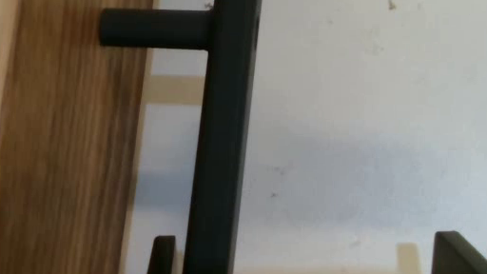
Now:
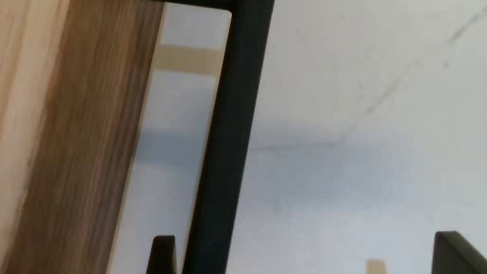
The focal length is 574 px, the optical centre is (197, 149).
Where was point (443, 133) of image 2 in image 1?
out of view
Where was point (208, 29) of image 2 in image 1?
[425, 60]
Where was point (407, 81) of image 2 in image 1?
out of view
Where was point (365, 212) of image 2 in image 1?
out of view
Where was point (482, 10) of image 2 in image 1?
out of view
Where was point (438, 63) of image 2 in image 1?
out of view
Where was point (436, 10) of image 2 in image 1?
out of view
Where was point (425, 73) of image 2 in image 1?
out of view
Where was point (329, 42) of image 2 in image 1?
out of view
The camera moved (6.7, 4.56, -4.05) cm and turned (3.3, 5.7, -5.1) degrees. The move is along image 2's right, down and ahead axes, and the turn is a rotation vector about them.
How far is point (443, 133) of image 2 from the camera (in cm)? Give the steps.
Same point in image 1: out of view, so can't triangulate
Depth by eye ≈ 26.6 cm
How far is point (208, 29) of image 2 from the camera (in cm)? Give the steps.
Same point in image 1: (425, 60)
Lens distortion: small
Without the rotation = (425, 60) rotated by (-3.3, -5.7, 5.1) degrees = (365, 113)
Shift in x = 365 − 208 = 157 px
Pixels from centre = 365 − 197 = 168 px
Depth = (focal length × move right − pixels from centre × move ahead) ÷ shift = (574 × 6.7 − 168 × (-4.05)) ÷ 157 = (3845.8 − (-680.4)) ÷ 157 = 4526.2 ÷ 157 = 28.8 cm
